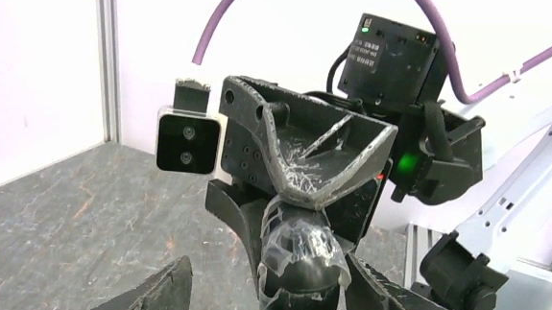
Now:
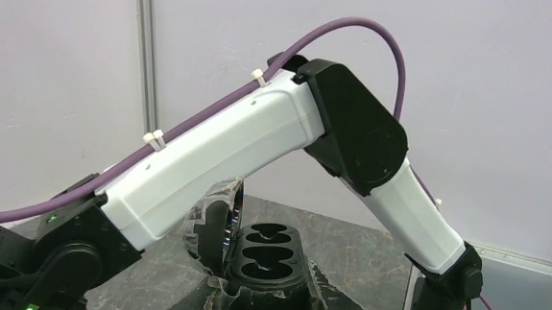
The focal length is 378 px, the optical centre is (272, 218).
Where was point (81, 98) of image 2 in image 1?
[21, 52]
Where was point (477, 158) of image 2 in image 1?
hidden
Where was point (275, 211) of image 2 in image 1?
hidden
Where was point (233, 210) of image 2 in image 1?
moved
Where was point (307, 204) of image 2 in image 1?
hidden
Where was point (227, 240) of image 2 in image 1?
moved
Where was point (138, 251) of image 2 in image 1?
moved
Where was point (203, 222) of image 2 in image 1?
moved
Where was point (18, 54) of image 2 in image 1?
out of view
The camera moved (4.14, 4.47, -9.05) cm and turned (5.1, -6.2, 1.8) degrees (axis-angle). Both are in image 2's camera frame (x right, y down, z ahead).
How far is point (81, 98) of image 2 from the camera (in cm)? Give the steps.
Same point in image 1: (21, 52)
Lens distortion: small
With the camera's turn undone = (21, 52) rotated by (-5.1, 6.2, -1.8) degrees = (79, 106)
Shift in y = 106 − 98 = 8 px, too small to triangulate
Depth by eye ≈ 80.4 cm
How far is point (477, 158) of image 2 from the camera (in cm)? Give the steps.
Same point in image 1: hidden, so can't triangulate
Depth by eye ≈ 73.7 cm
